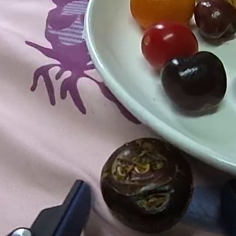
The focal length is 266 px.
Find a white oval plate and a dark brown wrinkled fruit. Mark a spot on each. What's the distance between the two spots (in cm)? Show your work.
White oval plate: pixel (112, 49), depth: about 14.3 cm
Dark brown wrinkled fruit: pixel (146, 185), depth: about 10.3 cm
Offset across the image: about 6.8 cm
Depth offset = 14.3 - 10.3 = 4.0 cm
Distance = sqrt(offset across the image^2 + depth offset^2) = sqrt(6.8^2 + 4.0^2) = 7.9 cm
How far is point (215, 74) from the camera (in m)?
0.125
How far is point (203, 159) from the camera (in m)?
0.095
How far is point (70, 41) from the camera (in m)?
0.187
